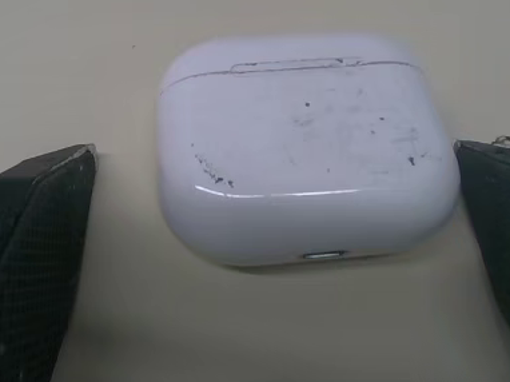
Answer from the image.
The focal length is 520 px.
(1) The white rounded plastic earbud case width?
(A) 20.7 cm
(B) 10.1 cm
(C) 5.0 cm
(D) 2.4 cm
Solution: (C)
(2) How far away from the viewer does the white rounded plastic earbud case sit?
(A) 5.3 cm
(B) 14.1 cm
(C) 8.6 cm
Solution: (C)
